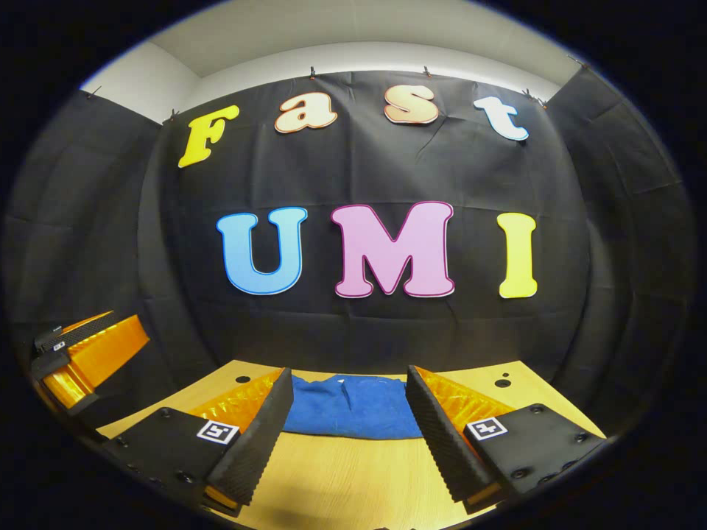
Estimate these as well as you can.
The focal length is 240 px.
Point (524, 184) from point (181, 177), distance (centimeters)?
132.0
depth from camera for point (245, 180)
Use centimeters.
72.5
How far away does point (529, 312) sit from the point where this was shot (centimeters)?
67.8
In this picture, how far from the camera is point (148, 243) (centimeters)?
61.6
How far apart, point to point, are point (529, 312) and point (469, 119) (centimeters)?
86.7
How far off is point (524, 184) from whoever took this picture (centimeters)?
67.6
